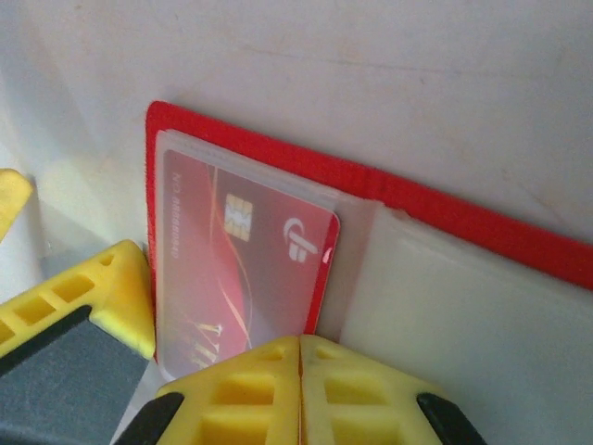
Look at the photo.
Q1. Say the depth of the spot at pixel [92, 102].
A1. 5.4 inches

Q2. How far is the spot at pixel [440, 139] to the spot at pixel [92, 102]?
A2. 5.1 inches

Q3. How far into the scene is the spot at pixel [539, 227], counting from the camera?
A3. 2.5 inches

